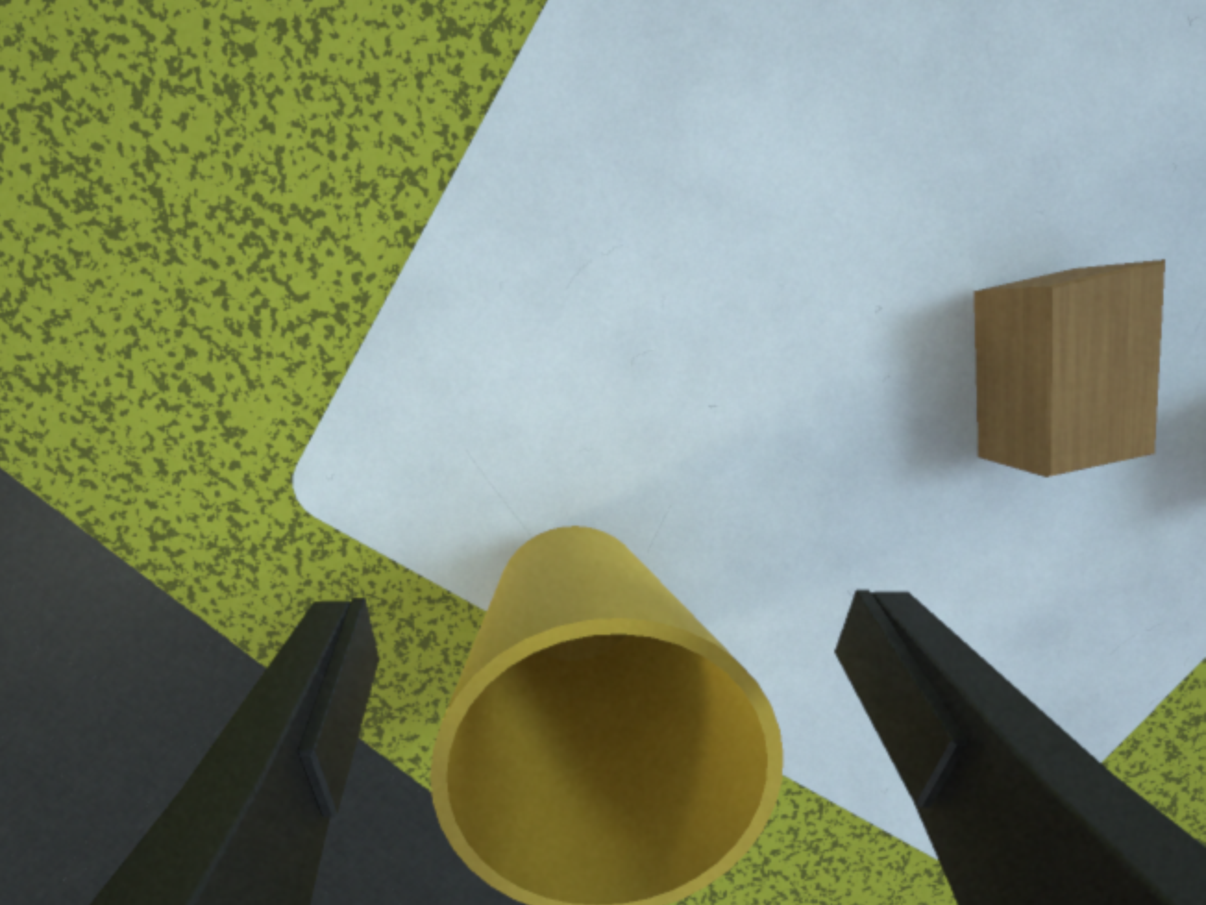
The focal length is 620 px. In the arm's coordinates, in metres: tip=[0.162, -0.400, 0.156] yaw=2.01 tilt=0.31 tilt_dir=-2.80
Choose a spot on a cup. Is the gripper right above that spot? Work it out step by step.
Cup: at (600, 737)
Going straight down, the gripper lands at: (566, 485)
Offset right in the image ≈ 0.006 m
Offset up in the image ≈ -0.059 m
Image right, in the arm's axes = (cos(yaw), sin(yaw)) = (cos(2.01), sin(2.01)) = (-0.425, 0.905)
Image up, in the arm's axes = (-sin(yaw), cos(yaw)) = (-0.905, -0.425)
Move = offset right × image right + offset up × image up = 0.006 × (-0.425, 0.905) + (-0.059) × (-0.905, -0.425) = (0.051, 0.031) m
Target = tip + move = (0.162, -0.400) + (0.051, 0.031) = (0.213, -0.369) m
Distance to move = √(0.051² + 0.031²) = 0.060 m
Lined up (within 0.02 m)? 0.060 ≥ 0.02, so no
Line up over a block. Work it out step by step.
Block: at (1070, 367)
Going straight down, the gripper lands at: (566, 485)
Offset right in the image ≈ 0.122 m
Offset up in the image ≈ 0.034 m
Image right, in the arm's axes = (cos(yaw), sin(yaw)) = (cos(2.01), sin(2.01)) = (-0.425, 0.905)
Image up, in the arm's axes = (-sin(yaw), cos(yaw)) = (-0.905, -0.425)
Move = offset right × image right + offset up × image up = 0.122 × (-0.425, 0.905) + 0.034 × (-0.905, -0.425) = (-0.083, 0.096) m
Target = tip + move = (0.162, -0.400) + (-0.083, 0.096) = (0.079, -0.304) m
Distance to move = √((-0.083)² + 0.096²) = 0.127 m
Lined up already (within 0.02 m)? 0.127 ≥ 0.02, so no
